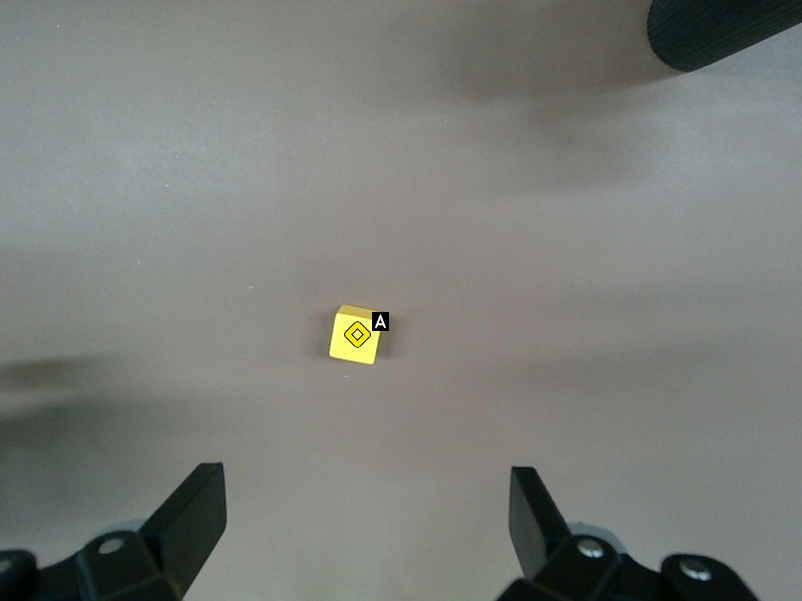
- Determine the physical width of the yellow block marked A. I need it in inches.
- Around 2.0 inches, I'd say.
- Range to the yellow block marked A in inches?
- It's about 20.6 inches away.
